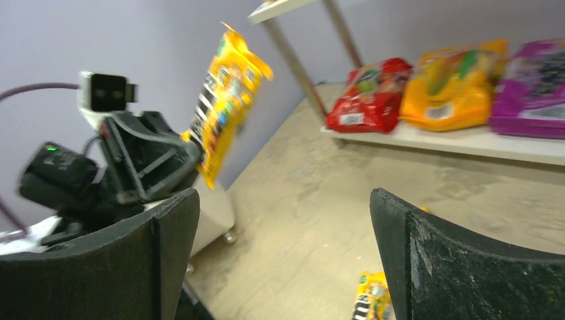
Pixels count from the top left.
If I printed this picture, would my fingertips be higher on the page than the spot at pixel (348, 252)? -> Yes.
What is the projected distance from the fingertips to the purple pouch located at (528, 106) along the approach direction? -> ~20.5 cm.
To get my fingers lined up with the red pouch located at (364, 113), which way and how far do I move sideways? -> 14.4 cm right.
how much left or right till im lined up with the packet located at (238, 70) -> 3.4 cm left.
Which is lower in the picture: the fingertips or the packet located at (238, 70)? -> The fingertips.
